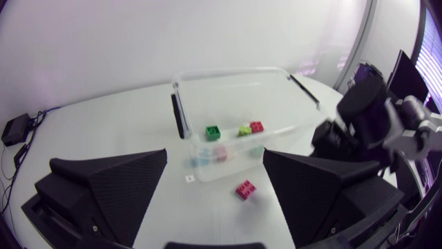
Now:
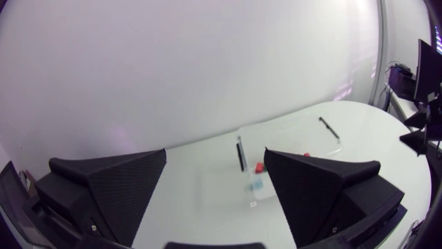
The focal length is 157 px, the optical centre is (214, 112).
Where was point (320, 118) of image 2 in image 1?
[290, 76]
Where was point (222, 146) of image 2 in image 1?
[155, 99]
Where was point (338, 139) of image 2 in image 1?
[317, 104]
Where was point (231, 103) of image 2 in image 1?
[175, 46]
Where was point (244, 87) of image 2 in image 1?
[195, 28]
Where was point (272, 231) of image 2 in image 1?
[218, 222]
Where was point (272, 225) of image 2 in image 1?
[217, 213]
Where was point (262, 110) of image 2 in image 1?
[212, 62]
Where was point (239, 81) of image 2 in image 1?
[191, 19]
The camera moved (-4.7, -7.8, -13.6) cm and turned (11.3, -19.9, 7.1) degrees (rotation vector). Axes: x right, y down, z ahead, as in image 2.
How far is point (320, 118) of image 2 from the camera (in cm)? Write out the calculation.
Same point in image 1: (290, 76)
Lens distortion: too large to triangulate
Depth ~ 41.9 cm
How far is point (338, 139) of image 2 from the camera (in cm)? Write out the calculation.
Same point in image 1: (317, 104)
Lens distortion: too large to triangulate
Depth ~ 33.0 cm
